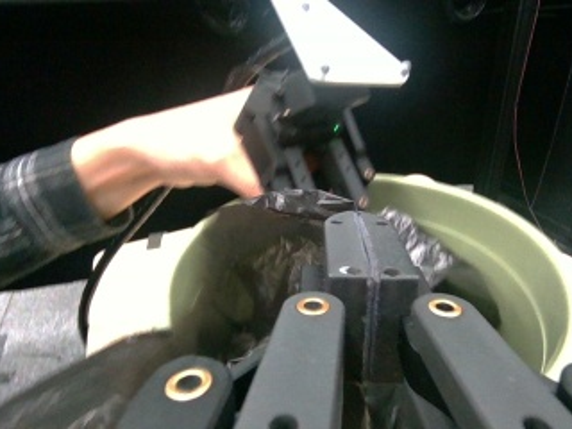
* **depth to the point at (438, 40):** 136.8 cm
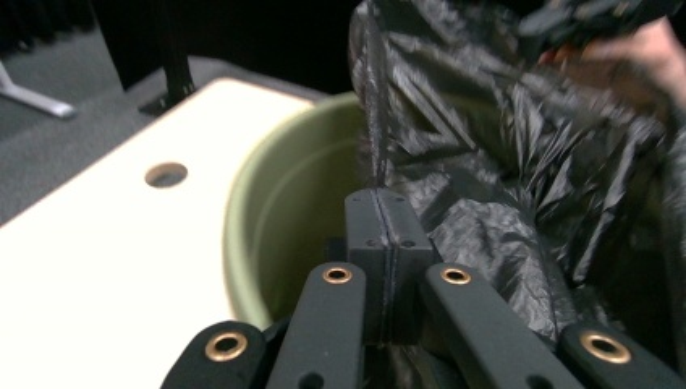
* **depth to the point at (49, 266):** 32.8 cm
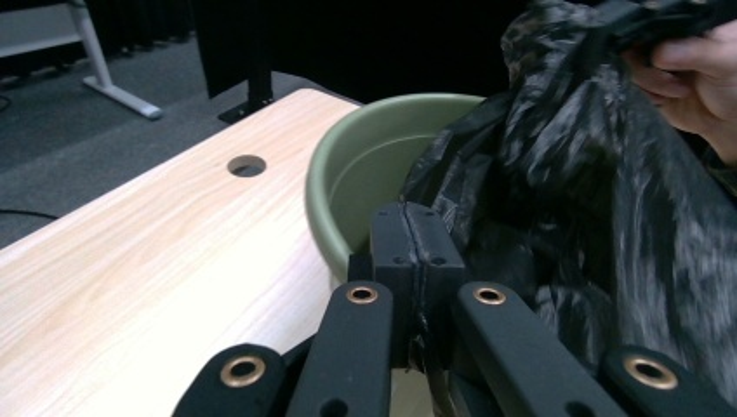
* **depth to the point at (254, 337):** 32.8 cm
